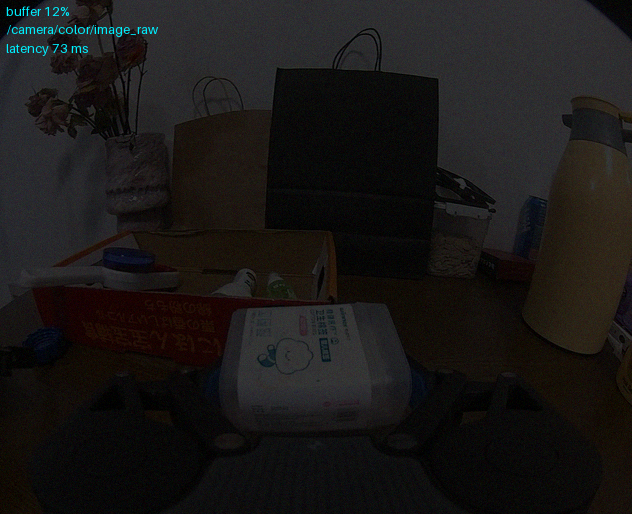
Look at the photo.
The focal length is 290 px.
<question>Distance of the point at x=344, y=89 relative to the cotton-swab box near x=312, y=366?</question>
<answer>40.8 cm</answer>
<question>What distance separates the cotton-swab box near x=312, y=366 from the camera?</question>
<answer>11.0 cm</answer>
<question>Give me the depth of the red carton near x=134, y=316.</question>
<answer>20.7 cm</answer>
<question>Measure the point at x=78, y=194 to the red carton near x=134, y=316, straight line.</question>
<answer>64.0 cm</answer>
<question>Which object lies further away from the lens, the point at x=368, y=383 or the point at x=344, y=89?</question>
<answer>the point at x=344, y=89</answer>
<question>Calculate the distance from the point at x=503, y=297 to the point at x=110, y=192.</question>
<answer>69.2 cm</answer>
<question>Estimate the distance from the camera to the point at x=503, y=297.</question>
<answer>39.2 cm</answer>
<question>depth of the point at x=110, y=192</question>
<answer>41.8 cm</answer>
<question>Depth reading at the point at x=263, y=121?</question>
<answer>43.2 cm</answer>
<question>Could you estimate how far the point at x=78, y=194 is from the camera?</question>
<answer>55.1 cm</answer>
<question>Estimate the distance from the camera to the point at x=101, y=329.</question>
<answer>21.6 cm</answer>
